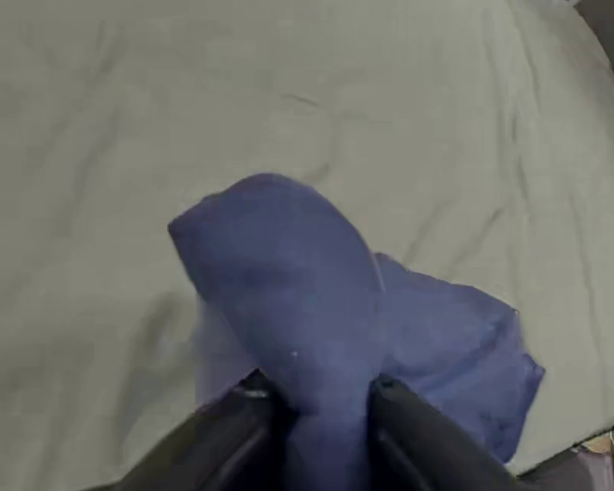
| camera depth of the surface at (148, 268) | 264 millimetres. |
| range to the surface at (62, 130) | 263 millimetres. |
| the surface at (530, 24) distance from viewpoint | 780 millimetres. |
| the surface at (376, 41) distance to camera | 465 millimetres. |
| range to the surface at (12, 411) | 198 millimetres. |
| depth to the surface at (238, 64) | 355 millimetres. |
